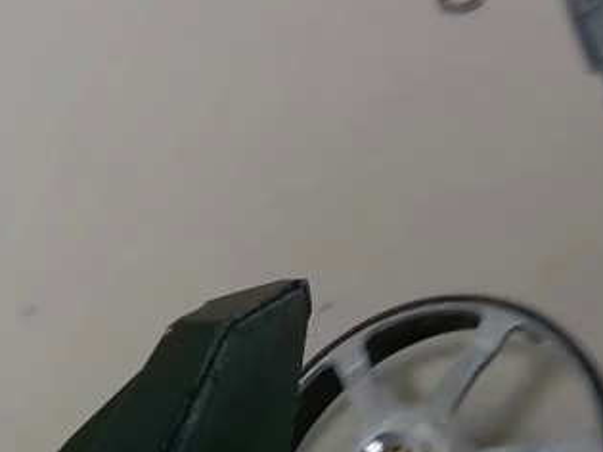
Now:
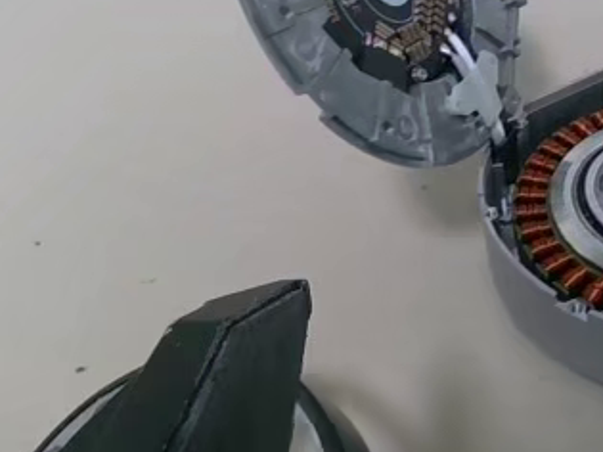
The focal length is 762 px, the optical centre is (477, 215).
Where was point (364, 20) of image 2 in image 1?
out of view
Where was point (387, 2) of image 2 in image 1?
out of view
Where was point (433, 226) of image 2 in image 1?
out of view
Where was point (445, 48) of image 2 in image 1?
out of view
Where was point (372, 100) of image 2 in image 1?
out of view
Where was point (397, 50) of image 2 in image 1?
out of view
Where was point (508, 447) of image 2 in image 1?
out of view
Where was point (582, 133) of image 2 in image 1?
out of view
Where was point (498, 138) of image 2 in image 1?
out of view
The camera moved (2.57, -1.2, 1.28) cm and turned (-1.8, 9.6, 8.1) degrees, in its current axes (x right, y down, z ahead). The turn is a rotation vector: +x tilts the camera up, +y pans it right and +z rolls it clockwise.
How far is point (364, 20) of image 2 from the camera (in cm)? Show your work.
In image 1: out of view, so can't triangulate
Depth ≈ 16.0 cm
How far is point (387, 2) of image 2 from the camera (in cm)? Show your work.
In image 1: out of view, so can't triangulate
Depth ≈ 16.6 cm
